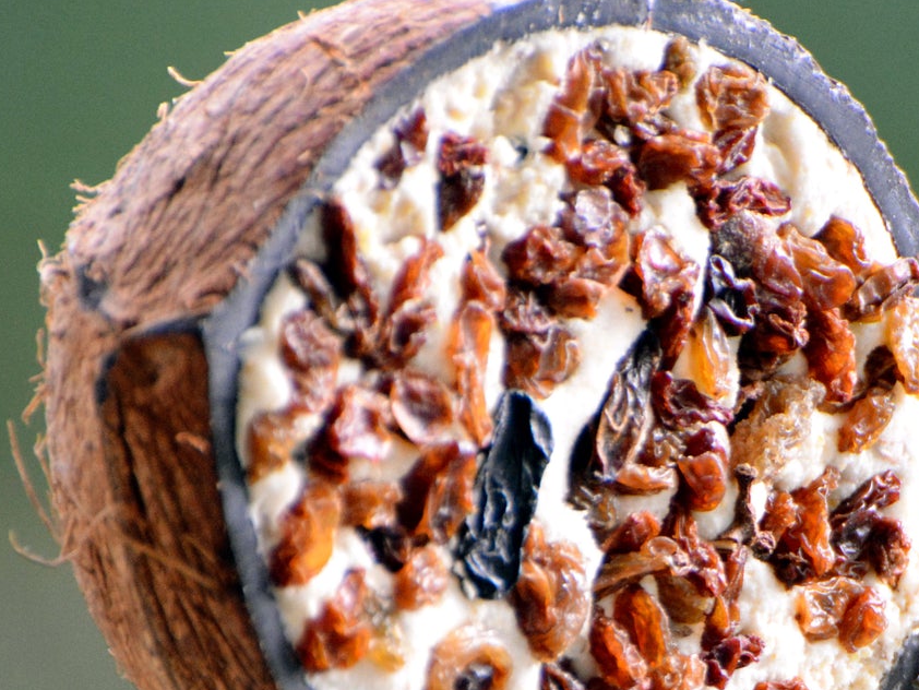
The span of the dried fruit piece near <504, 497> along its longest direction is 2.2 cm.
Going straight from the dried fruit piece near <504, 497> to the coconut shell half near <185, 367> covers 4.0 cm.
